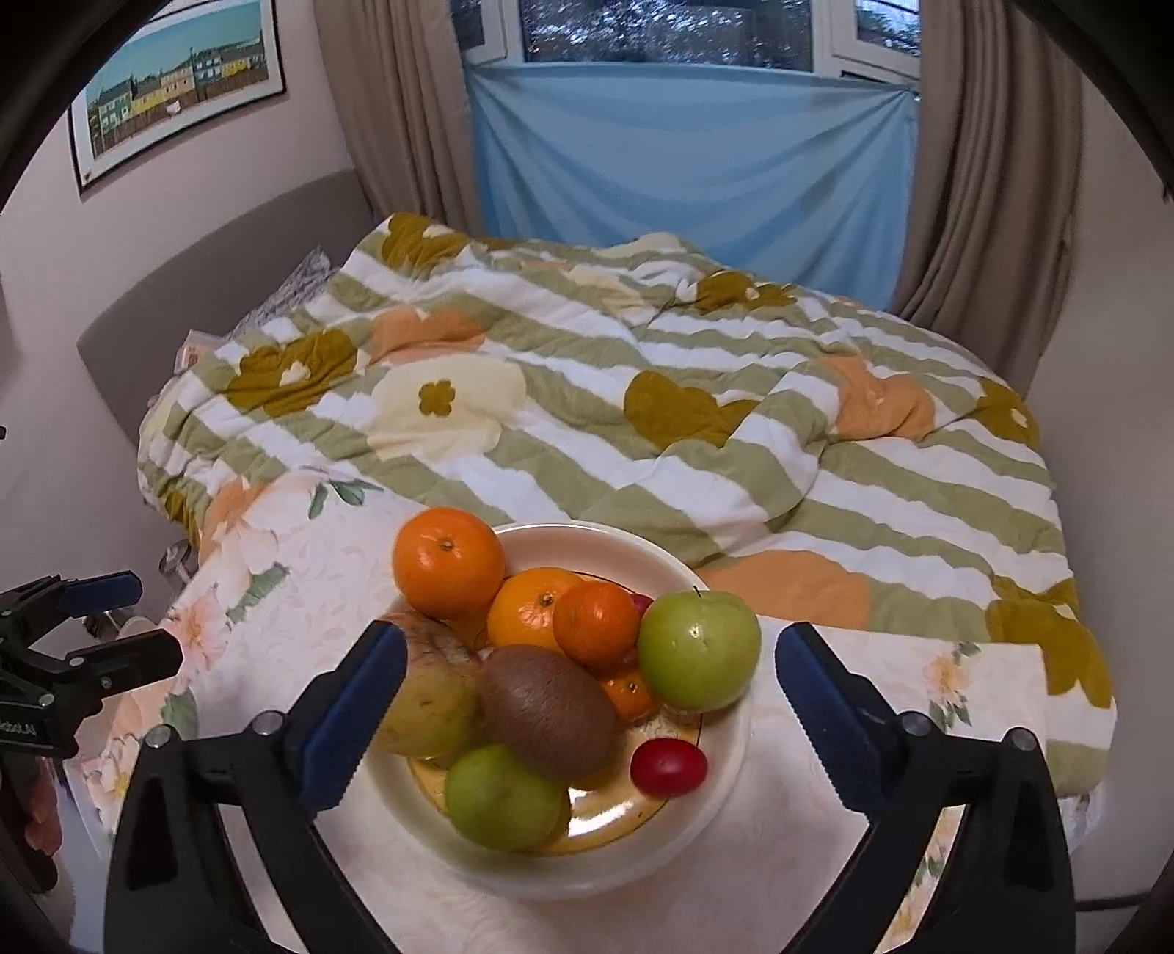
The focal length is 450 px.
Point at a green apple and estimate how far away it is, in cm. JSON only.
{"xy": [698, 649], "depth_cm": 16.7}
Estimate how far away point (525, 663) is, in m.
0.167
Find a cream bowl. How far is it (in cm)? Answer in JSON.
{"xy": [723, 795], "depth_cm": 15.9}
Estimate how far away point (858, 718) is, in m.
0.068
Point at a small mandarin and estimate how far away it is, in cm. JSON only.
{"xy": [595, 622], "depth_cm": 17.9}
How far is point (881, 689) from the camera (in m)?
0.210
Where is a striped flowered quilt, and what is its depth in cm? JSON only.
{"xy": [660, 412], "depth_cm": 60.3}
